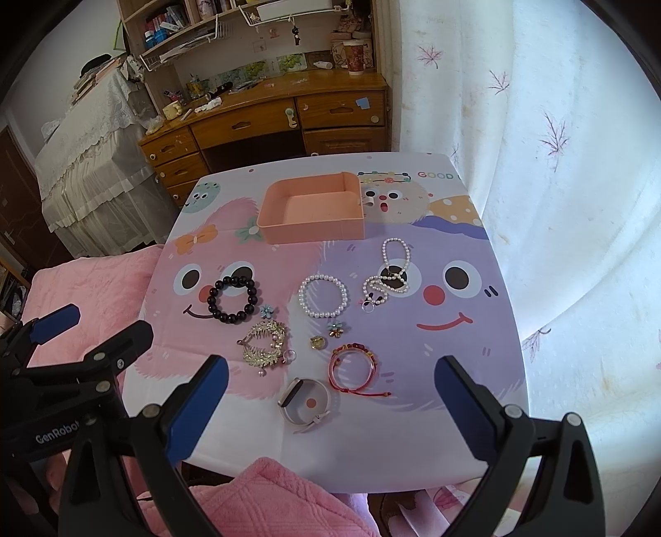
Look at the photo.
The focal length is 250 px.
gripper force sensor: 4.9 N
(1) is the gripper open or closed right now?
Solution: open
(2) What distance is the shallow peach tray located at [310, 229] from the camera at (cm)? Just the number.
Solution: 40.0
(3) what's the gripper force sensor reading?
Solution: 4.9 N
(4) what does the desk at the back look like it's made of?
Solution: it looks like it's made of brown wood.
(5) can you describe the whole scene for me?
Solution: a table with a cartoon-face cover has a peach tray and several pieces of jewelry laid out on it, including beaded bracelets and a red cord one. black gripper arms with blue pads reach in from the sides. behind the table there's a wooden desk with shelves, with pale curtains on the right and pink quilted fabric on the left and in front.
